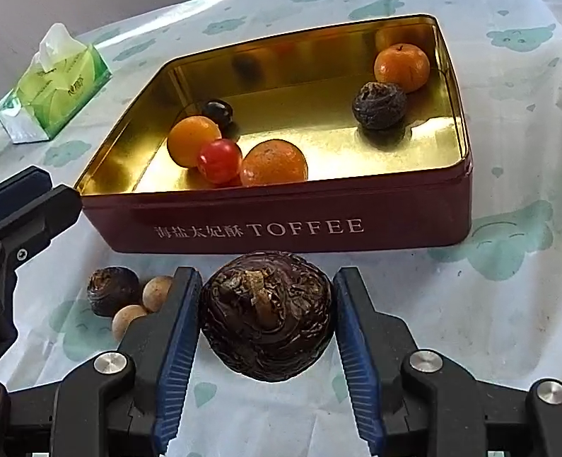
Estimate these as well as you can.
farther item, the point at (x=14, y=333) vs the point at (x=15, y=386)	The point at (x=15, y=386).
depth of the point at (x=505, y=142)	24.4 centimetres.
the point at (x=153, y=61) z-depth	51.2 centimetres.
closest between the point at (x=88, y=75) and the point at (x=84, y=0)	The point at (x=88, y=75).
